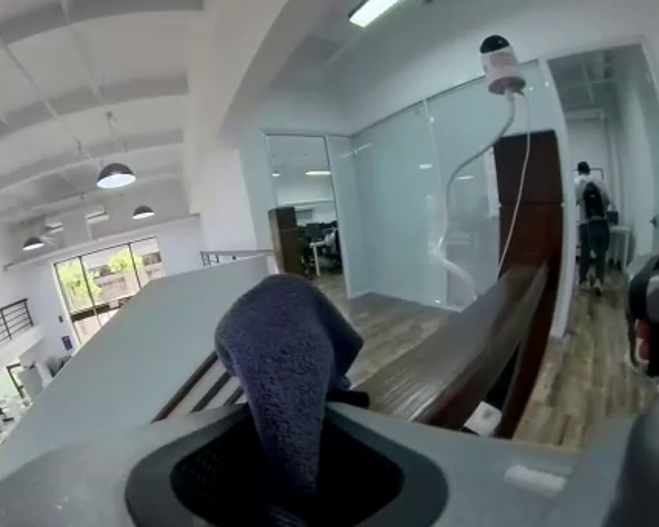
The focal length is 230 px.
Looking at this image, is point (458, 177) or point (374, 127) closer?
point (458, 177)

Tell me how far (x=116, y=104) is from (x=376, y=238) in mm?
4306

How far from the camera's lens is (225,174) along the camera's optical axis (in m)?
2.85

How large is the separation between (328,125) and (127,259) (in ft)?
19.75

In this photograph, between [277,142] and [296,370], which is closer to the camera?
[296,370]

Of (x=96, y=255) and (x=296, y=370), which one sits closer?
(x=296, y=370)

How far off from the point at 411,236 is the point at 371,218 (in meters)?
0.69

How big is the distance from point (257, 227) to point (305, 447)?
265.3cm

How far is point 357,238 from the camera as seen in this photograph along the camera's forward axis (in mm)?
3528

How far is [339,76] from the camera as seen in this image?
3.05m

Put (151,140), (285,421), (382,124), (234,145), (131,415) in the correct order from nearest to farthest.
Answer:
(285,421)
(131,415)
(234,145)
(382,124)
(151,140)

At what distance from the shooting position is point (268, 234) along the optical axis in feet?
8.67

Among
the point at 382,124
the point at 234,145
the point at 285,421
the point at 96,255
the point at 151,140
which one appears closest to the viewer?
the point at 285,421

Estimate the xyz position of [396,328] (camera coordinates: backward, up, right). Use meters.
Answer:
(-2.463, -0.697, 0.741)

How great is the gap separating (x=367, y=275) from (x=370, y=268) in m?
0.12

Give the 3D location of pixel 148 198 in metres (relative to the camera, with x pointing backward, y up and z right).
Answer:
(-5.037, 1.904, -4.731)

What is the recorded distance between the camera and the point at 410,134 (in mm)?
2594

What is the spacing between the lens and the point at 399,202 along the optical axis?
116.67 inches

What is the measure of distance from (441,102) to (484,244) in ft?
5.02

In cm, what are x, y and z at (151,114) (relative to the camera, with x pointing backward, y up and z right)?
(-286.7, 258.7, -279.2)

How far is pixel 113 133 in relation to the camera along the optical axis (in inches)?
104.69

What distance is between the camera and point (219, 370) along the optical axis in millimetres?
1381

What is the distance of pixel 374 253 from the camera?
347.0 centimetres
